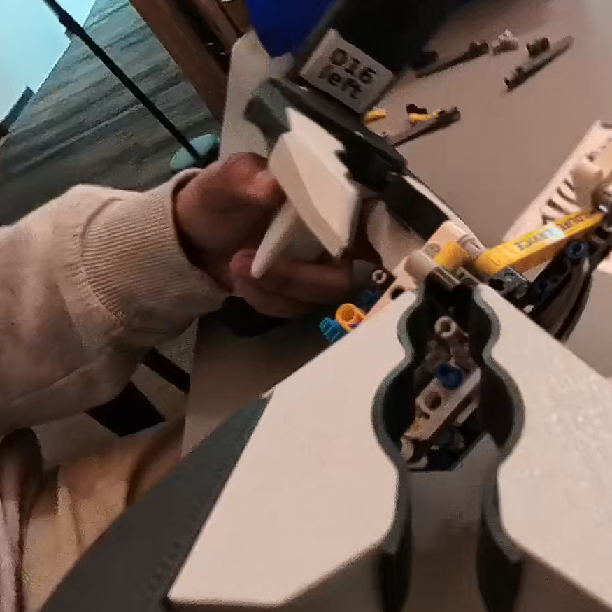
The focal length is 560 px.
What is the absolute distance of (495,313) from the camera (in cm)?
11.1

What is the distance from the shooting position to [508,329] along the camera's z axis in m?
0.106

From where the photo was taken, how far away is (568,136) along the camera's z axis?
0.319 metres

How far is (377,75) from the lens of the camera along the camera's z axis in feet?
0.981

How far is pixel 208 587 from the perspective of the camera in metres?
0.068

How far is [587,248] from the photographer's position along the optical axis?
15.2 cm

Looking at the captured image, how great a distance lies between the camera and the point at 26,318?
36.4 cm

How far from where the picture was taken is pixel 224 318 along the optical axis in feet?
1.250

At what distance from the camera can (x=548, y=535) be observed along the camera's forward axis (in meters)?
0.064
